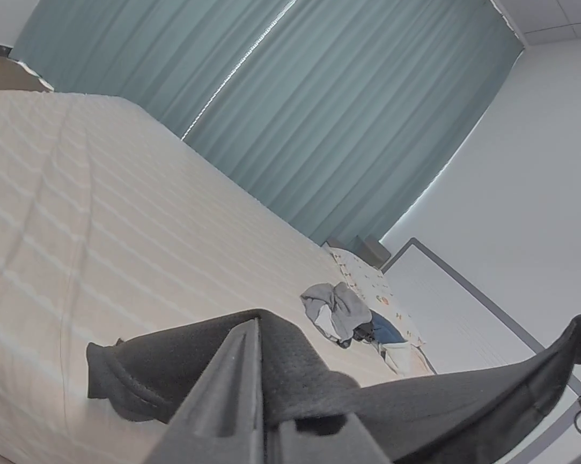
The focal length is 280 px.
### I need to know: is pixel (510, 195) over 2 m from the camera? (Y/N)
N.

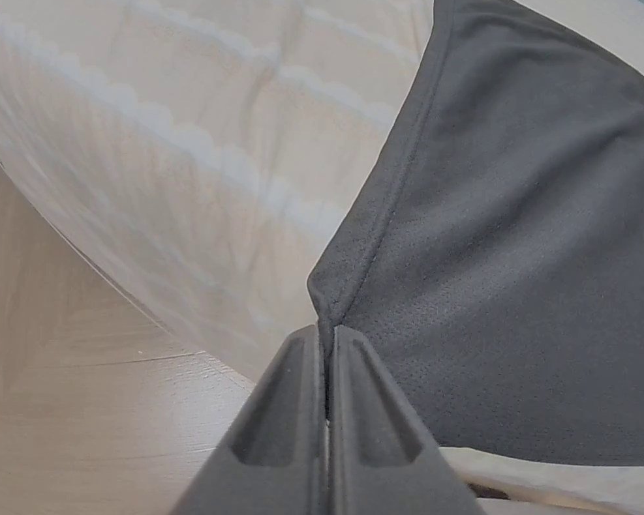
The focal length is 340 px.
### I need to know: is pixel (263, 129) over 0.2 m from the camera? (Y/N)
N.

